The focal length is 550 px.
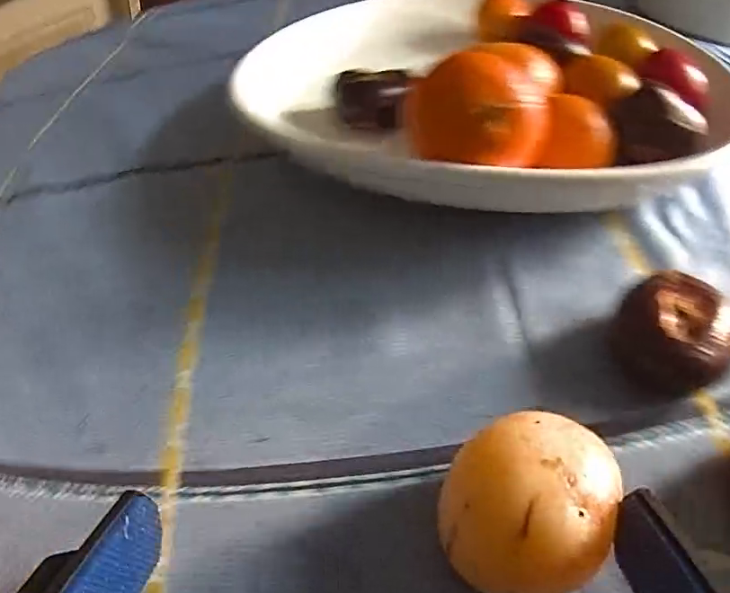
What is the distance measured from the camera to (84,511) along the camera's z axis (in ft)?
0.45

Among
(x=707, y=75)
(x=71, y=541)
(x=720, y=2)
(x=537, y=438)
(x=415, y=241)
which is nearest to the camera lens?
(x=537, y=438)

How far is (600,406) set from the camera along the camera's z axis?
145 mm

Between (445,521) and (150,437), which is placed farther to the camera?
(150,437)

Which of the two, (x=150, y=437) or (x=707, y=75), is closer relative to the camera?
(x=150, y=437)

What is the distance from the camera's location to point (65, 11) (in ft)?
3.03

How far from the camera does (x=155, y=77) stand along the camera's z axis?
1.199 ft

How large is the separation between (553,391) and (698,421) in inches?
1.80

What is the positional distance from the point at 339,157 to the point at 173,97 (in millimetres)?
207

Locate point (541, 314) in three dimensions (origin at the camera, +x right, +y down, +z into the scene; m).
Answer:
(0.057, 0.005, 0.171)

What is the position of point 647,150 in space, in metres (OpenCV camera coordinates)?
(0.104, -0.056, 0.182)

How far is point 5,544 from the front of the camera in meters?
0.13

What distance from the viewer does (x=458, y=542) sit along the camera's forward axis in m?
0.10

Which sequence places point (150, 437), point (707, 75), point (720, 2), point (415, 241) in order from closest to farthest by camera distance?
point (150, 437), point (415, 241), point (707, 75), point (720, 2)

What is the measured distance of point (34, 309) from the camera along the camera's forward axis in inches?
7.87

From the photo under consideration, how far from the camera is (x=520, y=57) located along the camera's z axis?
8.20 inches

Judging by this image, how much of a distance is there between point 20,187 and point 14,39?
990 millimetres

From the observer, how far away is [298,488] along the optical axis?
5.43 inches

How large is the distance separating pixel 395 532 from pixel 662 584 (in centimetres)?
6.7

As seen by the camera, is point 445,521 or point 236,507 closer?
point 445,521

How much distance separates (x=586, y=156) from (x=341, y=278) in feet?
0.32

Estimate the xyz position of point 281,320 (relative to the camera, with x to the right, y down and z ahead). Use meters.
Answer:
(-0.027, 0.008, 0.181)

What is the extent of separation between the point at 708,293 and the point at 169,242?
199 mm
